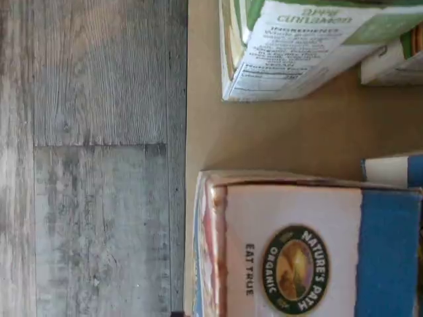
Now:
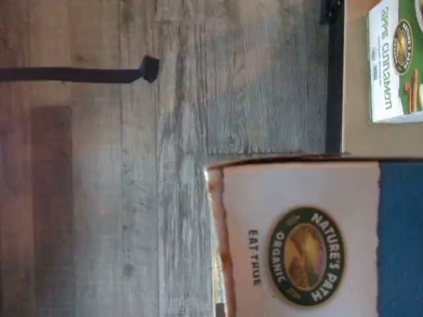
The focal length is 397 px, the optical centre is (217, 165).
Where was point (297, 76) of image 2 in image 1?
[156, 42]
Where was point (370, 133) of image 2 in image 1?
[223, 114]
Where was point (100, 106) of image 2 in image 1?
out of view
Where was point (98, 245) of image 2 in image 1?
out of view
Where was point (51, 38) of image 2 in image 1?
out of view
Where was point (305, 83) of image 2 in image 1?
[166, 52]
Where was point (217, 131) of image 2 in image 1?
[48, 115]
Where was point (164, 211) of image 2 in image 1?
out of view
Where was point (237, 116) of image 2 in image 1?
[75, 96]
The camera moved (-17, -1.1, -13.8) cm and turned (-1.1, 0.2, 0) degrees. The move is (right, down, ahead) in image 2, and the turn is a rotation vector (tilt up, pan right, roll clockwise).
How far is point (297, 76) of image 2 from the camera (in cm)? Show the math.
Match in image 1: (156, 42)
Lens distortion: small
Without the rotation = (156, 42) rotated by (1.1, -0.2, 0) degrees = (154, 34)
Shift in x = 154 - 297 = -143 px
Pixels from centre = 154 - 217 = -63 px
Depth = (focal length · move right - pixels from centre · move ahead) / shift = (397 · (-17) - (-63) · (-13.8)) / (-143) = (-6749 - 869.4) / (-143) = -7618.4 / (-143) = 53.3 cm
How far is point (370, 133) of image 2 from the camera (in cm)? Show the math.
Match in image 1: (223, 114)
Lens distortion: small
Without the rotation = (223, 114) rotated by (1.1, -0.2, 0) degrees = (222, 106)
Shift in x = 222 - 370 = -148 px
Pixels from centre = 222 - 217 = 5 px
Depth = (focal length · move right - pixels from centre · move ahead) / shift = (397 · (-17) - 5 · (-13.8)) / (-148) = (-6749 - (-69)) / (-148) = -6680 / (-148) = 45.1 cm
